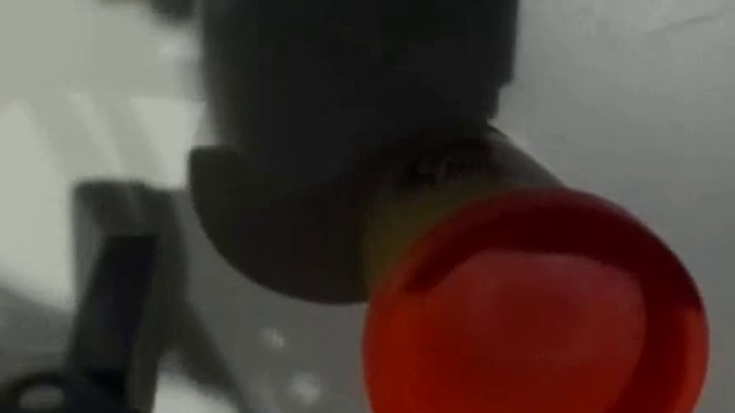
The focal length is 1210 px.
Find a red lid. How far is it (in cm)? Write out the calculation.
Pixel: (538, 352)
Opposite edges: (362, 350), (707, 350)
Size in the image = 707 - 362 = 345 px
Physical size ~ 5.1 cm
Depth = focal length * physical size / size in the image = 1210 * 5.1 / 345 = 17.9 cm
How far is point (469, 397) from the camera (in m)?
0.181
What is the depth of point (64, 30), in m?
0.211
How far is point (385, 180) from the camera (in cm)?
22.0
